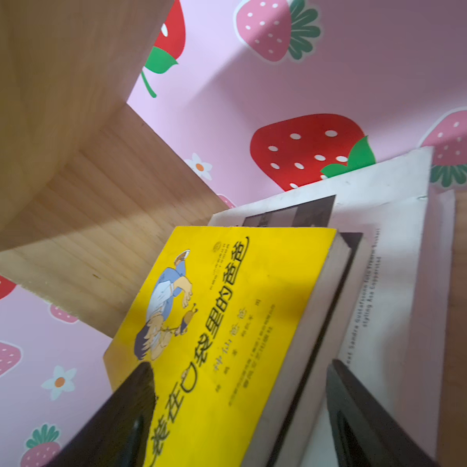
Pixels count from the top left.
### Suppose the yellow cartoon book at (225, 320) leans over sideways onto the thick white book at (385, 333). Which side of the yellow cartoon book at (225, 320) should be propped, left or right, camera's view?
right

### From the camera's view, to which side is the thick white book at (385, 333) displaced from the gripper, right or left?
right

